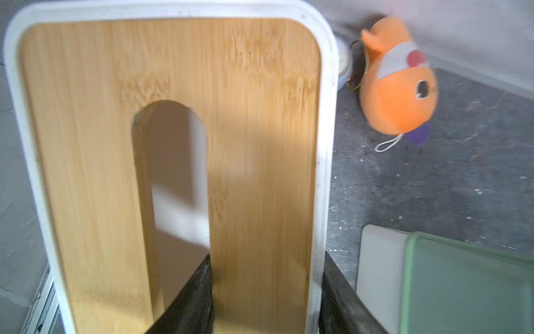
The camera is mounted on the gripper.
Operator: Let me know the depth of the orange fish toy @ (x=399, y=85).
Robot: 10.0 in.
